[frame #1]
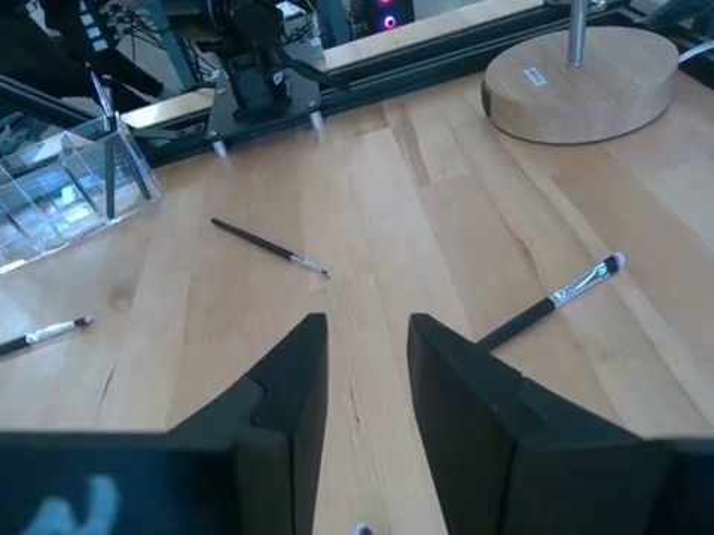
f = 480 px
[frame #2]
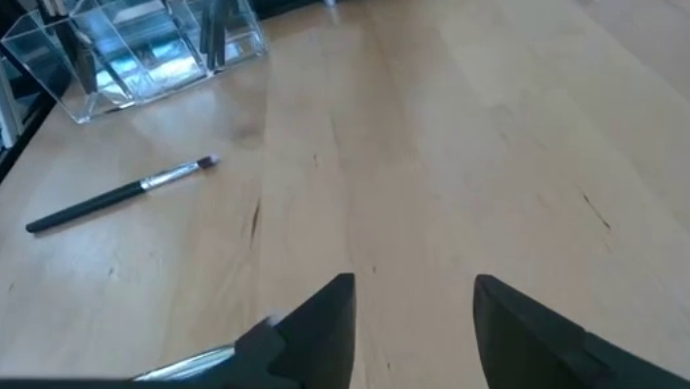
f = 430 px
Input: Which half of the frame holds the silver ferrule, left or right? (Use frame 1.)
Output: right
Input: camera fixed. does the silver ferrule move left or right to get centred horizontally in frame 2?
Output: right
